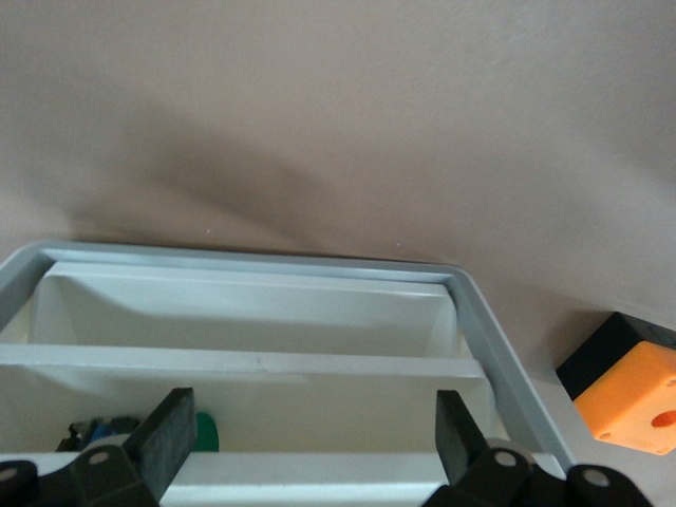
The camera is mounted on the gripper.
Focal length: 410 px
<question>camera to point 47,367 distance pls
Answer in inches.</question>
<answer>7.5 inches, roughly.</answer>
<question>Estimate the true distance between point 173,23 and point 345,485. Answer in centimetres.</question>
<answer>Roughly 22.1 centimetres in a straight line.</answer>
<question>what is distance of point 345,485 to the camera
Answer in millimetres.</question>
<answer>158 millimetres or so.</answer>
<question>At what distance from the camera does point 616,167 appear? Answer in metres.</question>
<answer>The depth is 0.246 metres.</answer>
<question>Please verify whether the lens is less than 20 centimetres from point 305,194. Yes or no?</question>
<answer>no</answer>
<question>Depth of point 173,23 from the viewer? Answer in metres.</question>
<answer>Somewhere near 0.196 metres.</answer>
